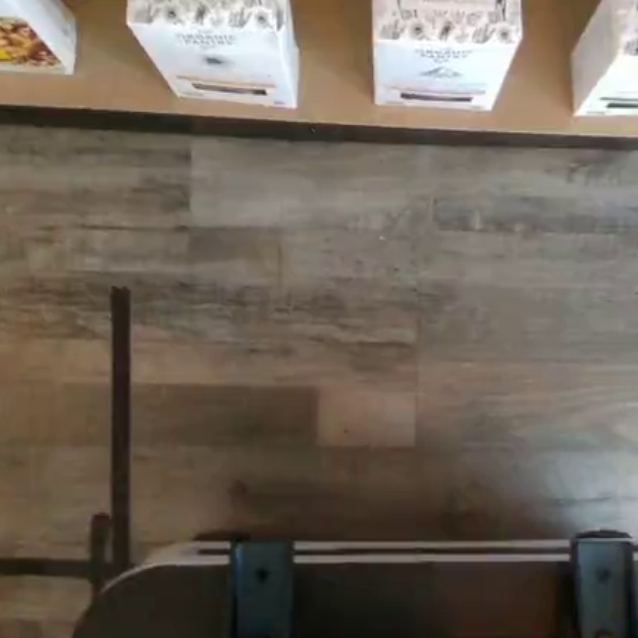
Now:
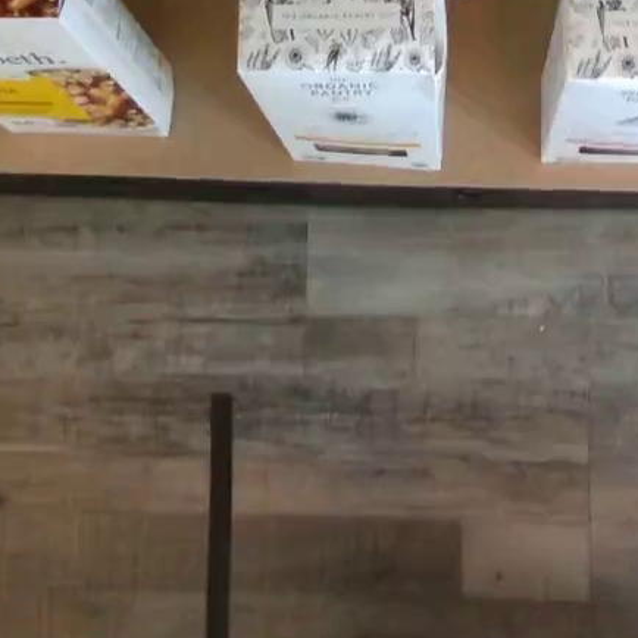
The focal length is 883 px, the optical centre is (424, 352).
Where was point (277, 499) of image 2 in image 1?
[168, 372]
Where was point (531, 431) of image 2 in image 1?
[372, 318]
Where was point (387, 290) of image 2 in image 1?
[257, 205]
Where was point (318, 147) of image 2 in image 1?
[195, 86]
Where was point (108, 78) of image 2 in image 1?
[25, 25]
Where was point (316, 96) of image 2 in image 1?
[189, 44]
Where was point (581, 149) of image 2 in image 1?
[402, 94]
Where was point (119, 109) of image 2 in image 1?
[33, 51]
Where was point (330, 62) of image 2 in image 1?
[197, 18]
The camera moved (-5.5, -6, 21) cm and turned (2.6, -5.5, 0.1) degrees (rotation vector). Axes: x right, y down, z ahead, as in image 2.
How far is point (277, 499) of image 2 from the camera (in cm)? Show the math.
In image 1: (168, 372)
Lens distortion: small
Without the rotation = (168, 372) rotated by (-2.6, 5.5, -0.1) degrees = (257, 412)
Disparity in y = 412 - 499 = -87 px
Pixels from centre = 412 - 352 = 60 px
Depth = (focal length * move down - pixels from centre * move ahead) / disparity = (883 * (-6) - 60 * 21) / (-87) = (-5298 - 1260) / (-87) = -6558 / (-87) = 75.4 cm
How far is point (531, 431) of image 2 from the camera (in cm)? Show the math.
In image 1: (372, 318)
Lens distortion: small
Without the rotation = (372, 318) rotated by (-2.6, 5.5, -0.1) degrees = (457, 358)
Disparity in x = 457 - 531 = -74 px
Pixels from centre = 457 - 424 = 33 px
Depth = (focal length * move right - pixels from centre * move ahead) / disparity = (883 * (-5.5) - 33 * 21) / (-74) = (-4856.5 - 693) / (-74) = -5549.5 / (-74) = 75.0 cm
